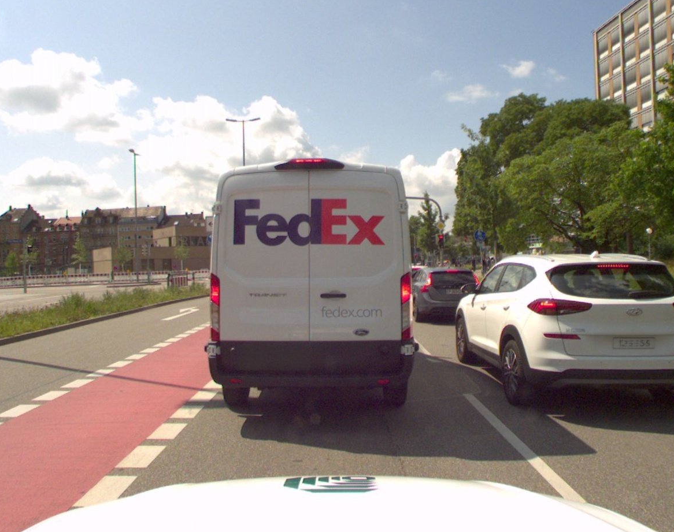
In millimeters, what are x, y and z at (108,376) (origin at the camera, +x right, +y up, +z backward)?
(-3260, -1550, -7853)

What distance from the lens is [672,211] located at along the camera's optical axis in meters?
17.7

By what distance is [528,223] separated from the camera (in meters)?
35.8

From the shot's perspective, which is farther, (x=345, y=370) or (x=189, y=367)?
(x=189, y=367)

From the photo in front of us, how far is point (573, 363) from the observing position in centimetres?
547

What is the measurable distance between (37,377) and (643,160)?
17312 millimetres

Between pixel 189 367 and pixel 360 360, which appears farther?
pixel 189 367

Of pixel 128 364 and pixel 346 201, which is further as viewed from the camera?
pixel 128 364

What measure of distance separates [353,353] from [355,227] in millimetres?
1177

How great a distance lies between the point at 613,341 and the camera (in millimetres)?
5479

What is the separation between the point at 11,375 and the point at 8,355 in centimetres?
214

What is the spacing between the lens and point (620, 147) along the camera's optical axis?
31.4 meters

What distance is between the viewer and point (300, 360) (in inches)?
206

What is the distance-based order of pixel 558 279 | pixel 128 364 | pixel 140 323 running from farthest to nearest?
pixel 140 323 > pixel 128 364 > pixel 558 279

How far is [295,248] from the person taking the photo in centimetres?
528

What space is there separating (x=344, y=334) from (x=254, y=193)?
5.24 feet

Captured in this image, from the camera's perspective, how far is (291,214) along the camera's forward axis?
5334 millimetres

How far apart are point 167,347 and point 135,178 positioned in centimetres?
4620

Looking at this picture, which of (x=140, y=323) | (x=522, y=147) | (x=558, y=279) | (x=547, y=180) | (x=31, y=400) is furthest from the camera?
(x=522, y=147)

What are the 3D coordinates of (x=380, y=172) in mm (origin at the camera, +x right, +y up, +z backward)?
(398, 894, -5432)

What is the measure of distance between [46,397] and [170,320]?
9.15 m

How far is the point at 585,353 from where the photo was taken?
17.9 feet

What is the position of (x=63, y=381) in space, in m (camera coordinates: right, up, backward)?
(-3.70, -1.53, -7.43)
